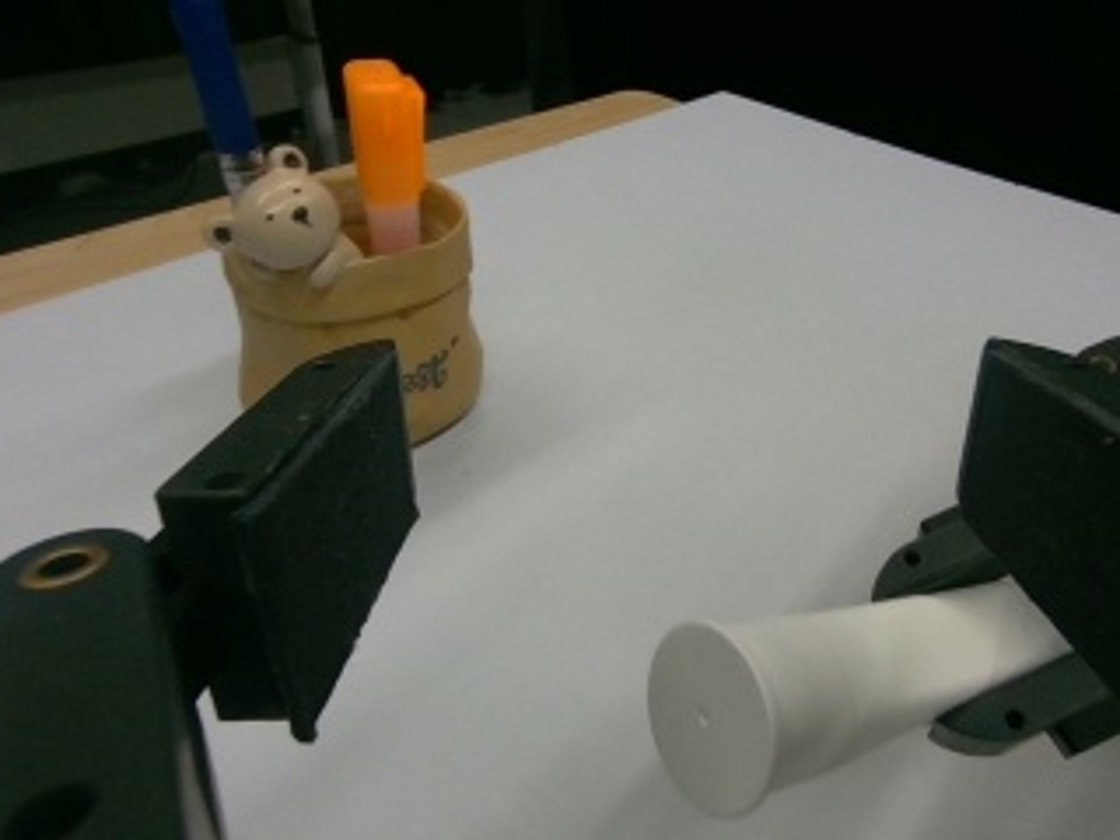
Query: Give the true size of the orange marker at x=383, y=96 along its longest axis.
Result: My estimate is 2.1 inches.
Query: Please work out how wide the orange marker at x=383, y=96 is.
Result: Something like 0.7 inches.
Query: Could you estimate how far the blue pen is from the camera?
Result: It's 7.8 inches away.
